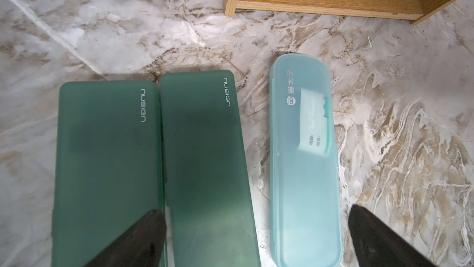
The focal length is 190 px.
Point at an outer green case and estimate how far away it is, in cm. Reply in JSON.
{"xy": [208, 196], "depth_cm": 16.3}
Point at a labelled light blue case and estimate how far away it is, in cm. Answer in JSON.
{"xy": [305, 211], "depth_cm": 19.3}
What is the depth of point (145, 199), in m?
0.15
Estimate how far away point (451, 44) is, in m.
0.34
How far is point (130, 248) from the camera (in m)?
0.07
